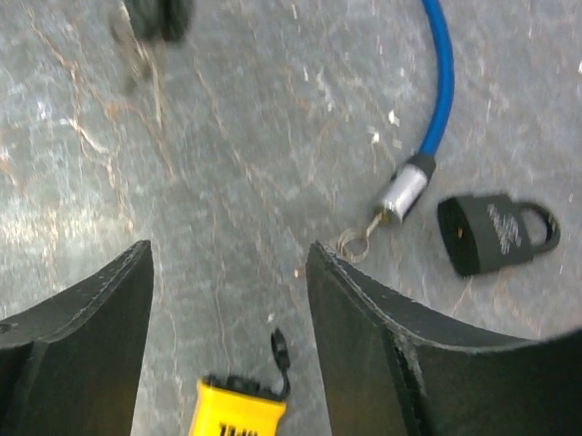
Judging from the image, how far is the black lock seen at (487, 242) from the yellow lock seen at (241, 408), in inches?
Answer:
7.5 in
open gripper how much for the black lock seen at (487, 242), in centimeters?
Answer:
5.0 cm
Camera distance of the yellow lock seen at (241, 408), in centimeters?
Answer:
22.9 cm
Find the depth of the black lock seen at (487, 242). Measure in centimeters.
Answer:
28.3 cm
